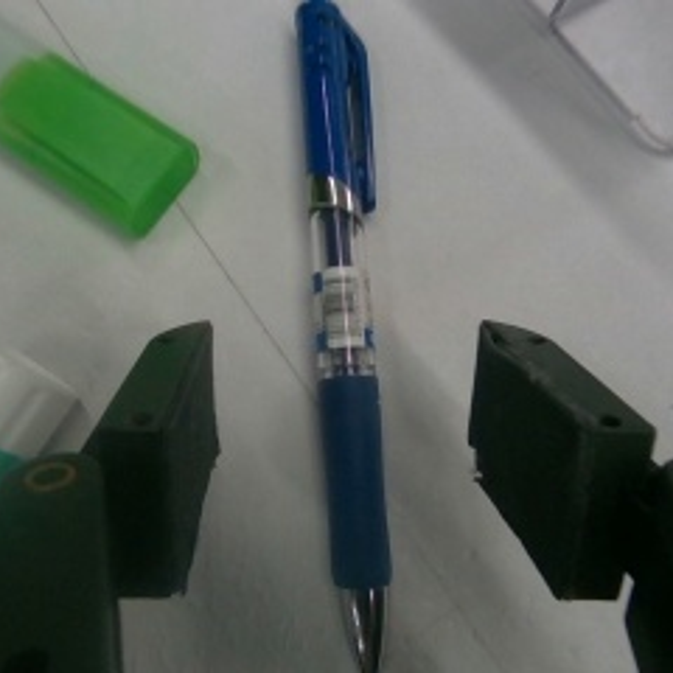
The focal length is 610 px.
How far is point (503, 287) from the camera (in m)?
0.131
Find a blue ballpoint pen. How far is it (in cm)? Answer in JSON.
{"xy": [335, 77], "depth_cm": 13.3}
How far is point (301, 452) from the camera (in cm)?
12.5
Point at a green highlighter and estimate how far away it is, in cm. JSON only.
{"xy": [18, 93], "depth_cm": 12.7}
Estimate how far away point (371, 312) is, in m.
0.124
